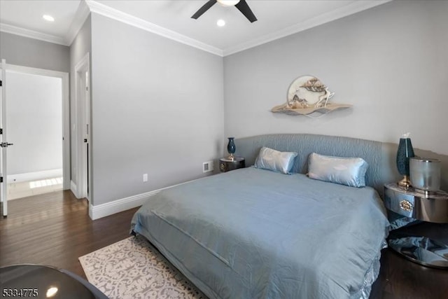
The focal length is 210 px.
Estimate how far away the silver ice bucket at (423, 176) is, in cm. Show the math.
Opposite edges: (425, 158), (425, 190)
Actual size ≈ 29.7 cm
Size in pixels = 190 − 158 = 32 px
Distance = focal length × actual size ÷ size in pixels = 210 × 29.7 ÷ 32 = 194.9 cm
